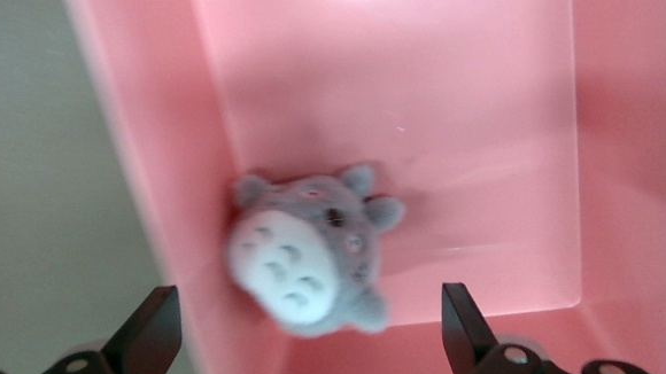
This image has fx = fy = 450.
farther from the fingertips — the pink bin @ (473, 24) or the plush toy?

the pink bin

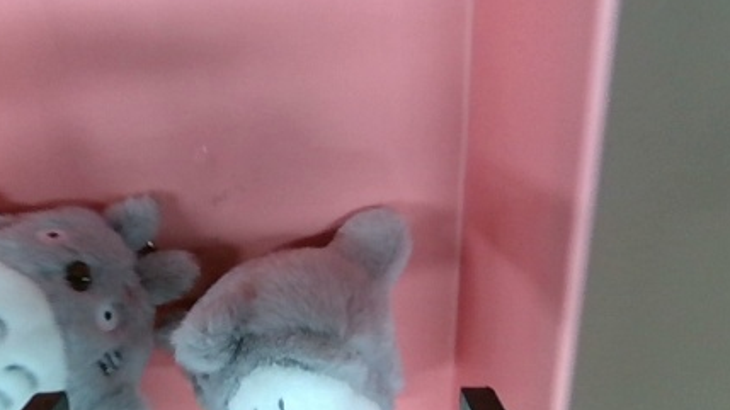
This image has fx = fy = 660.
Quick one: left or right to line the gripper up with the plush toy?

left

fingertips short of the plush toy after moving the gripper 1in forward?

yes

